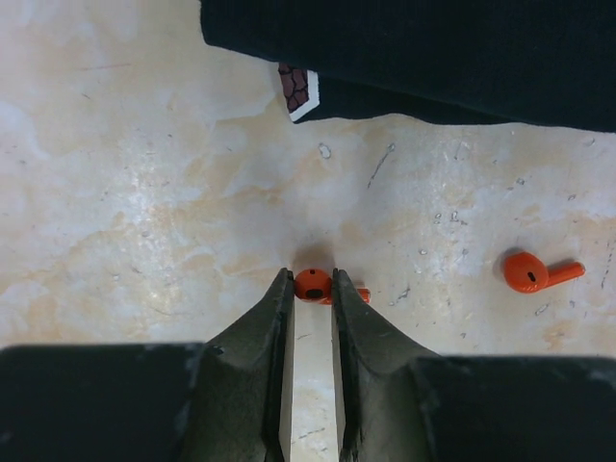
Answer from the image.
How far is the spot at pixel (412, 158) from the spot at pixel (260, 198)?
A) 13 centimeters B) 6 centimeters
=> B
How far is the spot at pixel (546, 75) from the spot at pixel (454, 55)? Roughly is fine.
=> 3 centimeters
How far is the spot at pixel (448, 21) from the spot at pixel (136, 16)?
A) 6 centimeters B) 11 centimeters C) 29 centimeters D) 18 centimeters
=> B
